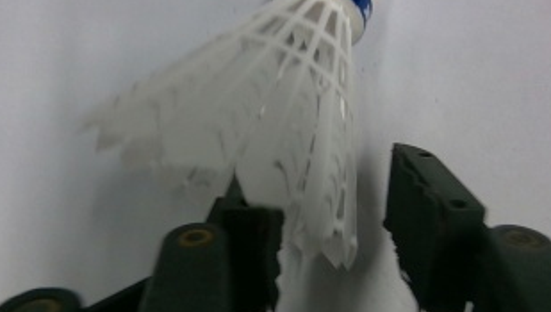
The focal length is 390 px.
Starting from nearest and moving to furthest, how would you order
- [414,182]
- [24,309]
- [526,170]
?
1. [24,309]
2. [414,182]
3. [526,170]

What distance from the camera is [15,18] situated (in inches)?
4.79

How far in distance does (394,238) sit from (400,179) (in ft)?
0.048

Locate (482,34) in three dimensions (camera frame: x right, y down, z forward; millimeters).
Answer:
(63, -37, 113)

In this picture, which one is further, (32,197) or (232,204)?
(32,197)

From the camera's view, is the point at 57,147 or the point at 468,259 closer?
the point at 468,259

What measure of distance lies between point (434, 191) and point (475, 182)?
49 mm

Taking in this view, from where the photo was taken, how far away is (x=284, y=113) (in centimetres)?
7.2

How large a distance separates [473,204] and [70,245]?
0.111 metres

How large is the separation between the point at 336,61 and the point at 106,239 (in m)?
0.086

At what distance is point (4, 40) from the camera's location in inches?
4.79

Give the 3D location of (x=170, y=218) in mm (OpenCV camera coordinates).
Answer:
(-31, 19, 117)

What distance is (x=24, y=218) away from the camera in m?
0.120

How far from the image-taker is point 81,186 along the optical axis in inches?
4.69

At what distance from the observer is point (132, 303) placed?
0.215 ft

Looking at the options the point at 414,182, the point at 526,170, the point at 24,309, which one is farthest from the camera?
the point at 526,170

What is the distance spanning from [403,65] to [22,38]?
0.115m

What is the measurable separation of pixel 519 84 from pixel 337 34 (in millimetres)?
67

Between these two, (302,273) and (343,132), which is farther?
(302,273)

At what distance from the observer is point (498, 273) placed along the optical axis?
59mm

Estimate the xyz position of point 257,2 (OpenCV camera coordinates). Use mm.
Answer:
(-5, -46, 118)

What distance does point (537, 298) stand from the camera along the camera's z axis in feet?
0.166

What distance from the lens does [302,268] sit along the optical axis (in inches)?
4.52
